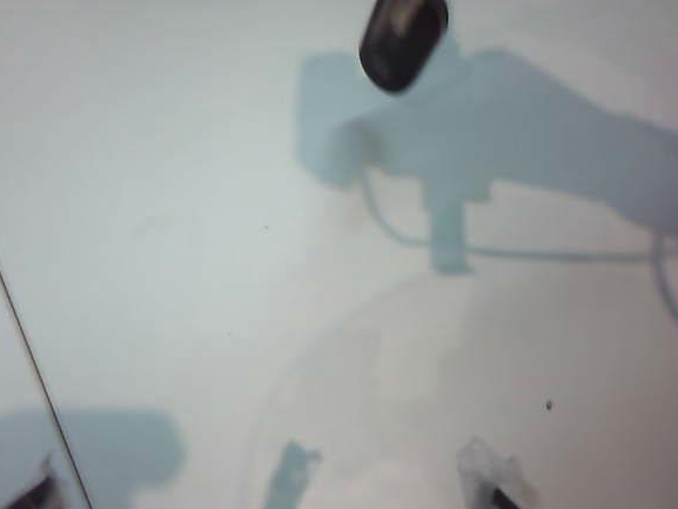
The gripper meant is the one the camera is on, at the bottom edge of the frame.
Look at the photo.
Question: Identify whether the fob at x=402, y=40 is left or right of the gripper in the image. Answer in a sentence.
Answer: To center on the fob at x=402, y=40, the arm must translate right.

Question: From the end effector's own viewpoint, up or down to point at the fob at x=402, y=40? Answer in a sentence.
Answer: In the gripper's camera frame, the direction toward the fob at x=402, y=40 is up.

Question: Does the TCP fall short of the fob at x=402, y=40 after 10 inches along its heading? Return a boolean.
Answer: False

